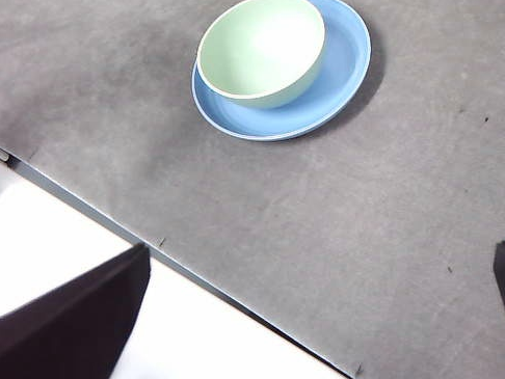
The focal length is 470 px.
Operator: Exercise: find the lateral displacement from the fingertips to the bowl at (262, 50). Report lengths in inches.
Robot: Left: 2.7 inches.
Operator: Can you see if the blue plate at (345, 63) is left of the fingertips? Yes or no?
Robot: No.
